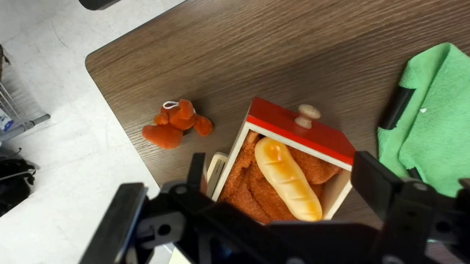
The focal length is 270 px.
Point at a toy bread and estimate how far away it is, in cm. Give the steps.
Position in the image: (288, 178)
Edge pixels: (274, 189), (303, 172)
Size in the image = sqrt((303 - 274)^2 + (189 - 172)^2) = 34 px
Actual size: about 3.1 cm
Depth = focal length * actual size / size in the image = 270 * 3.1 / 34 = 24.6 cm
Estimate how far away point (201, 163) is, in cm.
13.9
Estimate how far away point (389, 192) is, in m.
0.12
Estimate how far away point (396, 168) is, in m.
0.31
